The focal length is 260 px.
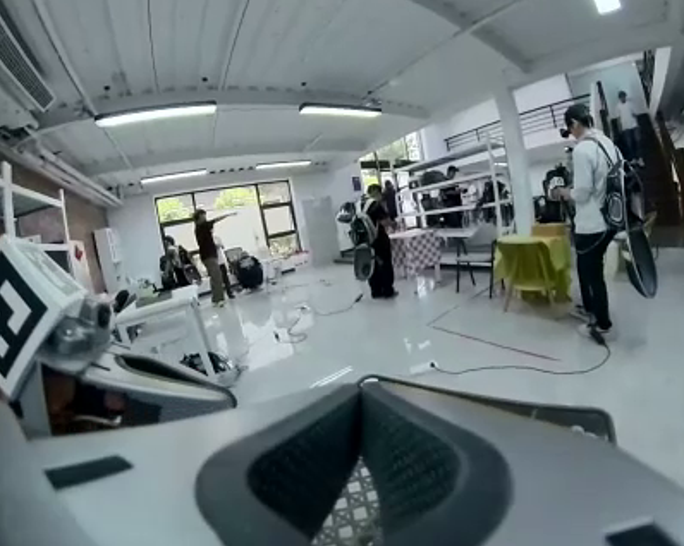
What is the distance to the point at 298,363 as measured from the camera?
216.5 cm

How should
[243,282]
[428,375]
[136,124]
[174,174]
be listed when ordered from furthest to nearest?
[243,282] → [174,174] → [136,124] → [428,375]

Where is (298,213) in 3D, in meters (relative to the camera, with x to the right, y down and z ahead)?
(-0.930, -1.243, 5.357)

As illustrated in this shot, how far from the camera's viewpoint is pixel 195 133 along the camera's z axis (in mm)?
3338

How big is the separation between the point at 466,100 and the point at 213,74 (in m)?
3.625

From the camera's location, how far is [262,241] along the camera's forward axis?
5207 millimetres

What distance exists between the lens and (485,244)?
9.373 feet

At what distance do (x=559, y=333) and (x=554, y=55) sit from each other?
3.384 meters

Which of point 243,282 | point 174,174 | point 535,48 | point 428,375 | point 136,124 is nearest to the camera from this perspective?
point 428,375

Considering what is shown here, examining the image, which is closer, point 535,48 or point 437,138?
point 535,48

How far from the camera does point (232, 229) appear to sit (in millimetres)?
5004

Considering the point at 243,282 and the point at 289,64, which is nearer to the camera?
the point at 289,64

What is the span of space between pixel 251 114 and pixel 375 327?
324.5 cm

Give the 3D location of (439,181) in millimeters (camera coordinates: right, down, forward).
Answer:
(1590, -1506, 3930)

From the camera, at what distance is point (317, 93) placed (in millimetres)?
2956

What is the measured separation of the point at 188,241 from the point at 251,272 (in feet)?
4.800

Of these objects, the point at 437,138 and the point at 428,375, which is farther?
the point at 437,138

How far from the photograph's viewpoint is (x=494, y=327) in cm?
198.5

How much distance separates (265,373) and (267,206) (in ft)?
12.641

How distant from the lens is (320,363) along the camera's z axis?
6.860 ft

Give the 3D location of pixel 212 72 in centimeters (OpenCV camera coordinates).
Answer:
(-137.6, -203.6, 211.6)

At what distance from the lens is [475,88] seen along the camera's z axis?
3.103 m

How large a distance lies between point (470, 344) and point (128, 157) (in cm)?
538.0
